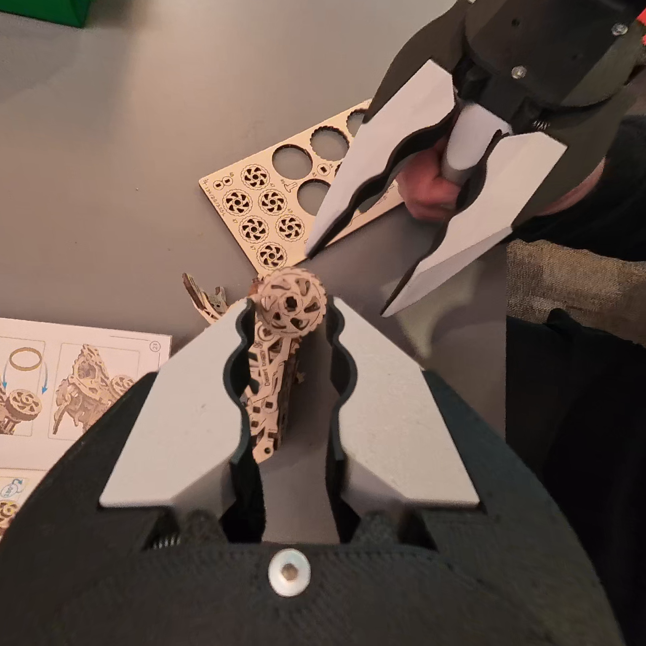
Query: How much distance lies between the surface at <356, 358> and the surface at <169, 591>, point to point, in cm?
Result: 6.9 centimetres
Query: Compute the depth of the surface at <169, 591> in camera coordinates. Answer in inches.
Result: 1.7 inches
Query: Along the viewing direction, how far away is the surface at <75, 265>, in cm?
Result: 21.4 centimetres
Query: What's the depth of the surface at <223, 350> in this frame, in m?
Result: 0.098 metres
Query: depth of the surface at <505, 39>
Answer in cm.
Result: 16.1 centimetres
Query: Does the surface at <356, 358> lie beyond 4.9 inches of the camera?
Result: no
